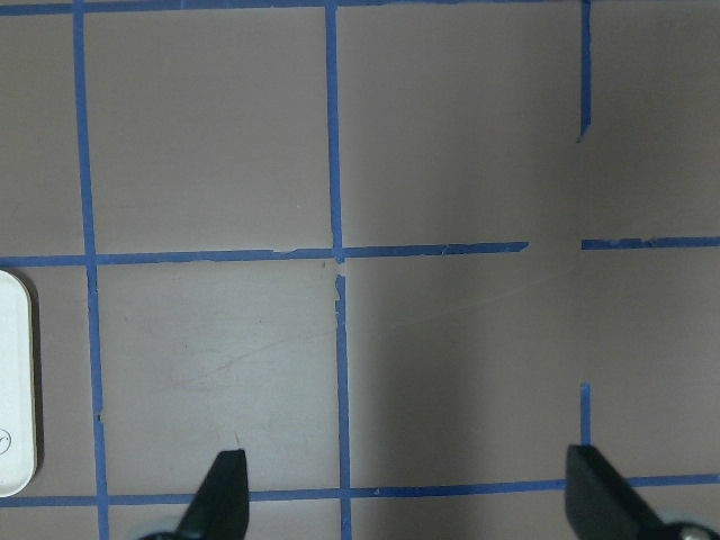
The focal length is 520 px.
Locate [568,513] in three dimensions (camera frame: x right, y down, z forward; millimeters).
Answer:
(57, 67, 145)

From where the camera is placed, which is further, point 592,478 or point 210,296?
point 210,296

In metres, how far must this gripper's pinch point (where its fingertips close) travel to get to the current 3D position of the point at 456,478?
0.40

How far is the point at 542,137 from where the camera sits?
0.51 metres

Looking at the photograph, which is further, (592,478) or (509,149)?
(509,149)

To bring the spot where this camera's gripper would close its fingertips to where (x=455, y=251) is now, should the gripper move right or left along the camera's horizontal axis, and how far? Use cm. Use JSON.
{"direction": "right", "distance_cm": 7.7}

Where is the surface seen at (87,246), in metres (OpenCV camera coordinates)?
(-0.267, -0.024, 0.505)

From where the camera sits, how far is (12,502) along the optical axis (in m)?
0.52

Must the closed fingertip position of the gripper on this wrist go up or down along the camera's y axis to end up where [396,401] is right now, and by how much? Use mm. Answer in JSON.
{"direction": "down", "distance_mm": 70}

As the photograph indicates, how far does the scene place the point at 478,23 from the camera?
498mm

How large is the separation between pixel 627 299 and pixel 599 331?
4.1 centimetres

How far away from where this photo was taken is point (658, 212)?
510 mm

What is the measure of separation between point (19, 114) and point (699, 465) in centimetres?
75.3

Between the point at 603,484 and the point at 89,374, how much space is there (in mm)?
509

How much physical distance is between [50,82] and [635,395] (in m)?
0.65

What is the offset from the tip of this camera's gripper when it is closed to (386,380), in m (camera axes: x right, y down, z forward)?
(0.011, 0.050, 0.355)

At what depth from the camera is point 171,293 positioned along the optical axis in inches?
20.01

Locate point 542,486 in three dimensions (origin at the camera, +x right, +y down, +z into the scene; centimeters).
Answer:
(18.0, 21.5, 52.3)

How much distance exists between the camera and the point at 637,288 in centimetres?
51.4

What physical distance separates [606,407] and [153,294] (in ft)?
1.51

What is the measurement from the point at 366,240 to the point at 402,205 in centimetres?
4.9

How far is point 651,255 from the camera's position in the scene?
0.51 metres

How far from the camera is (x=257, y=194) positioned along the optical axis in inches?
19.84

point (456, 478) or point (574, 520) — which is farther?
point (456, 478)

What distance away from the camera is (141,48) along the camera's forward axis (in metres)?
0.49
